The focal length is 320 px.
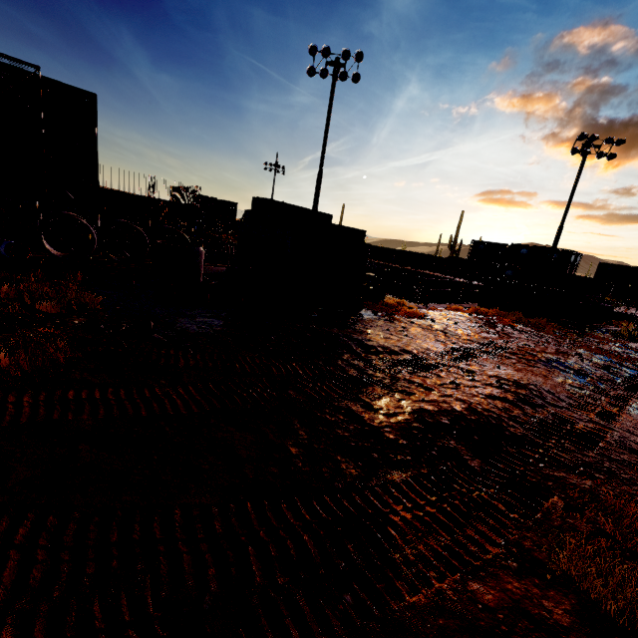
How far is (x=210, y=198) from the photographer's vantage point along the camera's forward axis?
1741 inches

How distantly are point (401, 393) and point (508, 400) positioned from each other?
1890mm

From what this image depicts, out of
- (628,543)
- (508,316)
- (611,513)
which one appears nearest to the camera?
(628,543)

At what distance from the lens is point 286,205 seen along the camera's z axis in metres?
12.8

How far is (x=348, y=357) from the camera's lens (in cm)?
670

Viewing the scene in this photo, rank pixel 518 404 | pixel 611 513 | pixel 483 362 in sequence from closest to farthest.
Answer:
pixel 611 513
pixel 518 404
pixel 483 362

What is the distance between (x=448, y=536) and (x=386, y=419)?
5.65 feet

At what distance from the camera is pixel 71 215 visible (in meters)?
11.3

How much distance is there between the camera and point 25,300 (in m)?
6.79

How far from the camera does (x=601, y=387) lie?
26.2 ft

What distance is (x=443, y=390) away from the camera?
5590mm

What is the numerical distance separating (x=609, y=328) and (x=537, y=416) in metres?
17.7

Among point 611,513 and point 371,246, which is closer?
point 611,513

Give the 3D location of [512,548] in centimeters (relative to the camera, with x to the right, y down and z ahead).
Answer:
(178, 211, 293)

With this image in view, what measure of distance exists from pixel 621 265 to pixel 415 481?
56.9 m

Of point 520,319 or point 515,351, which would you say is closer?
point 515,351

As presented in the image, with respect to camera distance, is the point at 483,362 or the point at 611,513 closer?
the point at 611,513

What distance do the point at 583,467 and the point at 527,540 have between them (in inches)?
70.6

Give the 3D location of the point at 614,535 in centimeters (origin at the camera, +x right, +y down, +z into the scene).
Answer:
(291, 213, 314)

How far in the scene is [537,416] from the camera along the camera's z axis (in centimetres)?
521

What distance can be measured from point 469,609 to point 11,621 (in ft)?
9.67

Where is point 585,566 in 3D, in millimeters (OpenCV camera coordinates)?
(2278, 2116, 2725)

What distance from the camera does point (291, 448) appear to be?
3.65 metres
